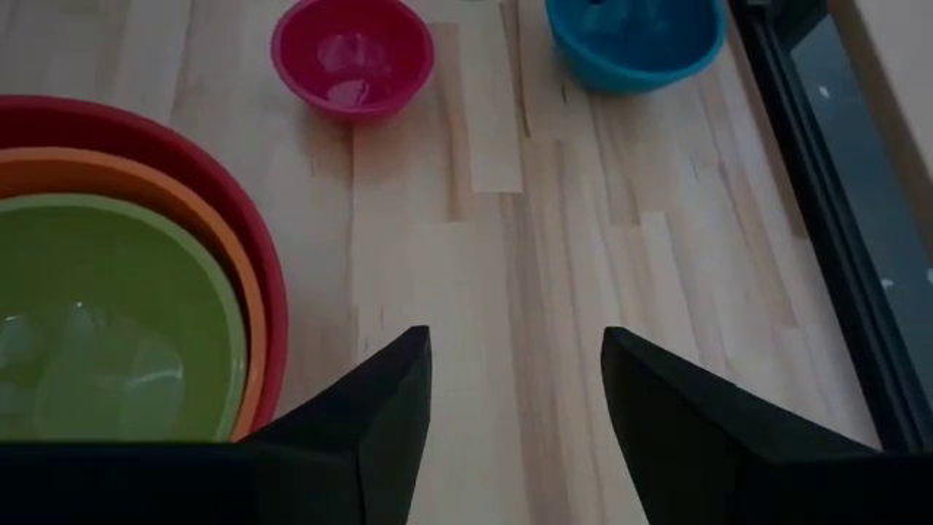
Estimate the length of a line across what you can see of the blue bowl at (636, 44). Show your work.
Actual size ≈ 13.1 cm
Edges: (559, 46), (720, 46)
Apparent size = 720 - 559 = 161 px
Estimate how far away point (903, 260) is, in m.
0.410
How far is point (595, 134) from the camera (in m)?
0.420
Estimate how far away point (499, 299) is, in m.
0.354
